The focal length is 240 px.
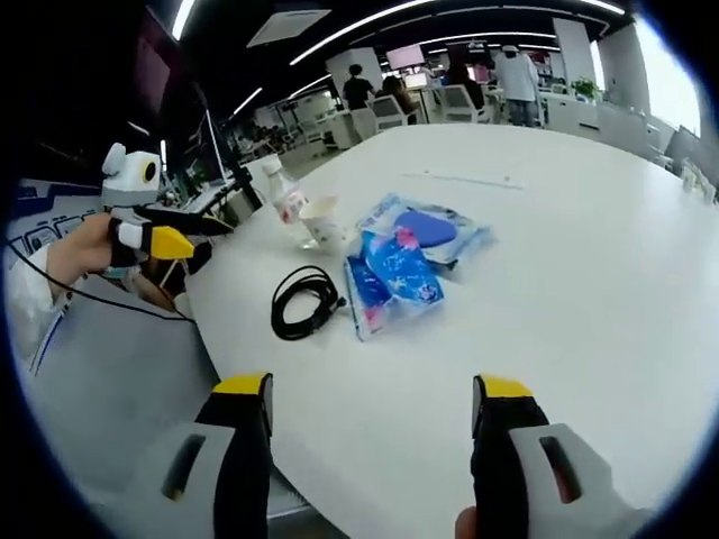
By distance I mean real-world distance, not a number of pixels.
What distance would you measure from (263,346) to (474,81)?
9.512ft

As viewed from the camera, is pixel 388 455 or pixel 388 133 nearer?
pixel 388 455

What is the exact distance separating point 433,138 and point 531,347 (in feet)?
2.626

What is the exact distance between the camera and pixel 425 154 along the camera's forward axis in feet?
2.081

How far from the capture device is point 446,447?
0.153m

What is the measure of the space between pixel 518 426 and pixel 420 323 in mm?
197

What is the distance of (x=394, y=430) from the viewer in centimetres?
17.8

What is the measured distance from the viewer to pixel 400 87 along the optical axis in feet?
7.129

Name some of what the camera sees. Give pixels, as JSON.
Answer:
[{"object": "blue snack bag", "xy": [393, 281]}]

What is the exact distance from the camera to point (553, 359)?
169 mm

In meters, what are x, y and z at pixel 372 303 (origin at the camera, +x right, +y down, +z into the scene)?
(0.001, 0.036, 0.280)

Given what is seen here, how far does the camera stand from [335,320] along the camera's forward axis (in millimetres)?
292

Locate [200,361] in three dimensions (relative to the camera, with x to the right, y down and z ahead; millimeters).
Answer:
(-306, 157, 323)

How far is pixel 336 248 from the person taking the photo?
38.7cm

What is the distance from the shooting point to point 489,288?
0.255m

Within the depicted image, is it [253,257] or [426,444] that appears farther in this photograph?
[253,257]

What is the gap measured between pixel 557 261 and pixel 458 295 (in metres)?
0.152

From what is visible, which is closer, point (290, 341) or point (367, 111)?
point (290, 341)
